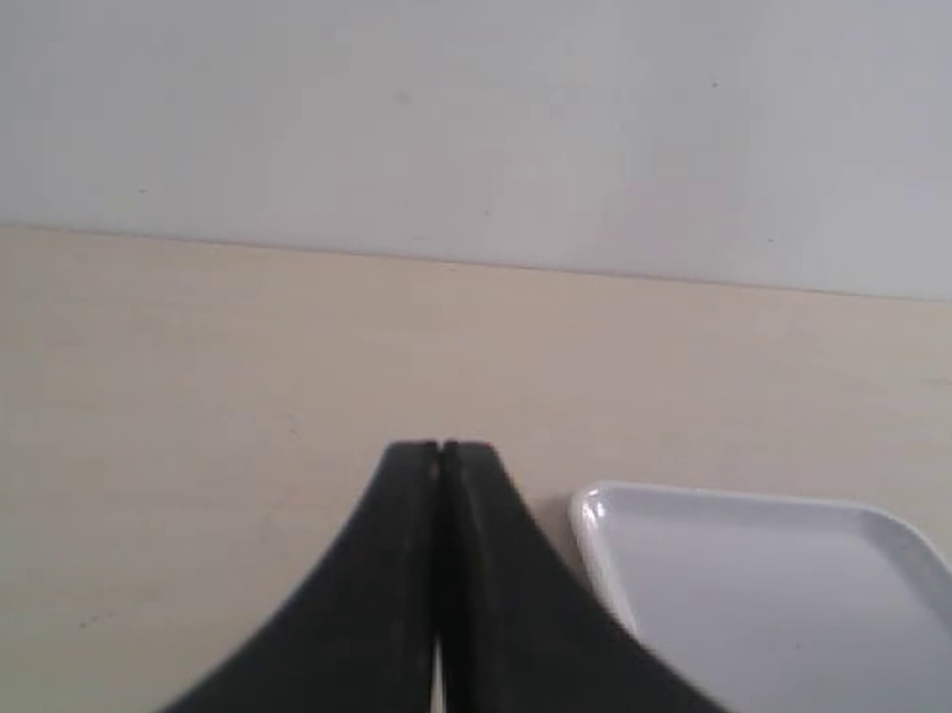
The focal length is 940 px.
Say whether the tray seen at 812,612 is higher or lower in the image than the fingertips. Lower.
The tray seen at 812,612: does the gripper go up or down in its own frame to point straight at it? down
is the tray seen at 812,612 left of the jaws No.
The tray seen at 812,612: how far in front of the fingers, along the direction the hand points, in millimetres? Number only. 252
